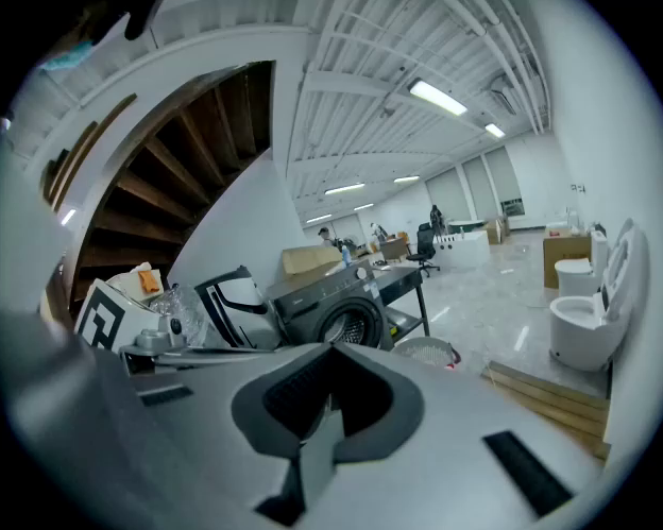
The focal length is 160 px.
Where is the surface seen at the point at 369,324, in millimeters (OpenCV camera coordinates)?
(231, 368, 939)

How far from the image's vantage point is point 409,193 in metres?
5.081

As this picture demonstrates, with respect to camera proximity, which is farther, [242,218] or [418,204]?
[418,204]

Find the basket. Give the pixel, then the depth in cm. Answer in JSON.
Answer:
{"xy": [425, 349], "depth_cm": 82.7}

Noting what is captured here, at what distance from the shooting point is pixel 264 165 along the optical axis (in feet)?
5.761

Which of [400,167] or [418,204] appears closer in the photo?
[400,167]

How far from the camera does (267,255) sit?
177.8 cm

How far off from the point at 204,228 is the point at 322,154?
2270 millimetres

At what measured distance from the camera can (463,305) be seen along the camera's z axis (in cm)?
171.8

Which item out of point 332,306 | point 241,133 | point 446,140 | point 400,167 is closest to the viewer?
point 332,306

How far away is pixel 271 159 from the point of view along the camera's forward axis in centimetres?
179.7

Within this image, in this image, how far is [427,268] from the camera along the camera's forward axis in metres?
3.313

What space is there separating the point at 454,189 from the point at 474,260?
315.6 centimetres

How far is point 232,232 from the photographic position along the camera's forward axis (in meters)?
1.623

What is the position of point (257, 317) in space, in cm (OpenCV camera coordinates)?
(-65.9, 46.5, 132.7)

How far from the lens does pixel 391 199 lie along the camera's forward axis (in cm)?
544.4

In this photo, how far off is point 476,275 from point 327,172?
11.857 ft

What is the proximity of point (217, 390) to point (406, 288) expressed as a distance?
135.3 cm

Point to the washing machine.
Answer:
(350, 313)
